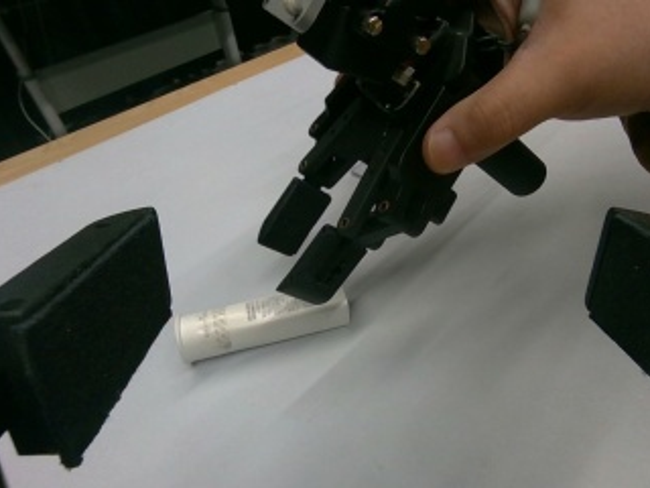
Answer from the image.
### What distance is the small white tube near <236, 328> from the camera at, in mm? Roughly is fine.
224 millimeters

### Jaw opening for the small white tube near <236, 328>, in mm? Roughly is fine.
23 millimeters

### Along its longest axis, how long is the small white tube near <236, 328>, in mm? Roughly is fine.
88 millimeters

